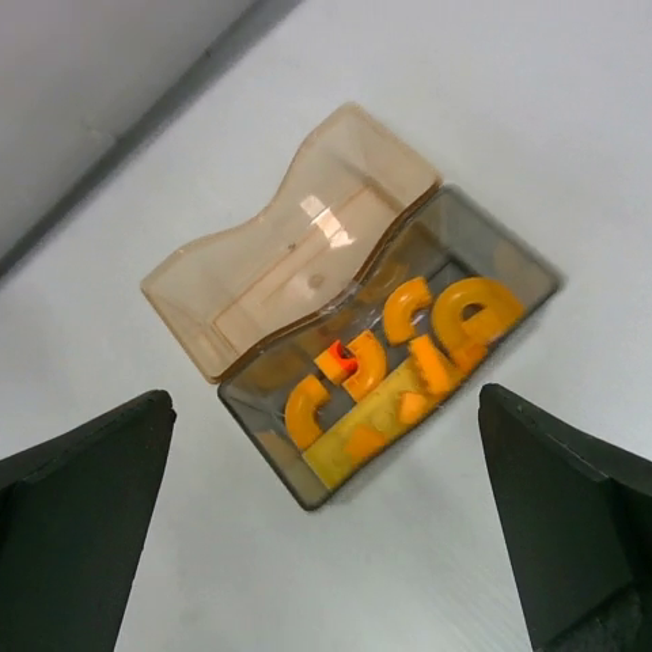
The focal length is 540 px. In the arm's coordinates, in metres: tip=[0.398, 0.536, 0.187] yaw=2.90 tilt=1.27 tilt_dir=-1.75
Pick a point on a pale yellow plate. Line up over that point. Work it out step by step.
Pale yellow plate: at (341, 448)
Going straight down, the gripper lands at: (396, 474)
Gap right in the picture ≈ -0.028 m
Gap up in the picture ≈ 0.012 m
Picture right, in the arm's axes = (cos(yaw), sin(yaw)) = (cos(2.90), sin(2.90)) = (-0.971, 0.239)
Picture up, in the arm's axes = (-sin(yaw), cos(yaw)) = (-0.239, -0.971)
Move = gap right × picture right + gap up × picture up = -0.028 × (-0.971, 0.239) + 0.012 × (-0.239, -0.971) = (0.024, -0.018) m
Target = tip + move = (0.398, 0.536) + (0.024, -0.018) = (0.422, 0.518) m
Length of the move = √(0.024² + (-0.018)²) = 0.030 m
Lined up already (within 0.02 m)? 0.030 ≥ 0.02, so no
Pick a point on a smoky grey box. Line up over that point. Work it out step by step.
Smoky grey box: at (524, 277)
Going straight down, the gripper lands at: (396, 474)
Gap right in the picture ≈ 0.075 m
Gap up in the picture ≈ 0.087 m
Picture right, in the arm's axes = (cos(yaw), sin(yaw)) = (cos(2.90), sin(2.90)) = (-0.971, 0.239)
Picture up, in the arm's axes = (-sin(yaw), cos(yaw)) = (-0.239, -0.971)
Move = gap right × picture right + gap up × picture up = 0.075 × (-0.971, 0.239) + 0.087 × (-0.239, -0.971) = (-0.094, -0.067) m
Target = tip + move = (0.398, 0.536) + (-0.094, -0.067) = (0.304, 0.469) m
Length of the move = √((-0.094)² + (-0.067)²) = 0.115 m
Lined up already (within 0.02 m)? 0.115 ≥ 0.02, so no
